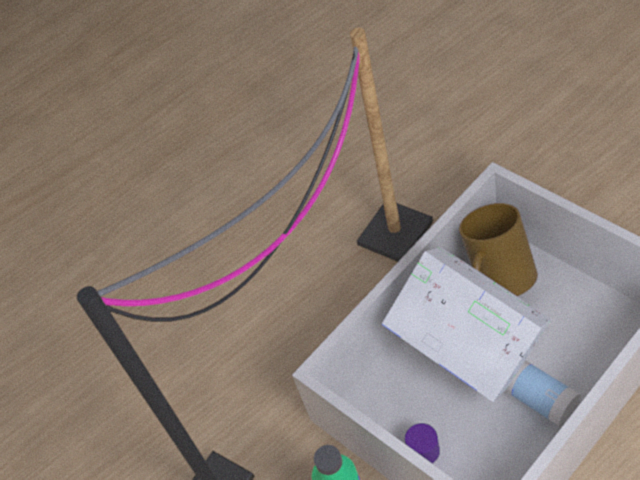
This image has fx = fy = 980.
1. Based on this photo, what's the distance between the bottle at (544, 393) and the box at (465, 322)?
0.13 m
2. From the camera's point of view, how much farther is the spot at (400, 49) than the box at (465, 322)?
0.50 m
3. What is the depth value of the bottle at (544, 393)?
1.17 m
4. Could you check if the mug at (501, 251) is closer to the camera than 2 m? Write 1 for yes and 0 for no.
1
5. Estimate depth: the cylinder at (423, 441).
1.17 m
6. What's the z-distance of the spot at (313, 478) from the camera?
1.09 m
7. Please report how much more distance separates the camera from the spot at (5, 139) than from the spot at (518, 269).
0.42 m
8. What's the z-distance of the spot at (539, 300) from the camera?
1.30 m
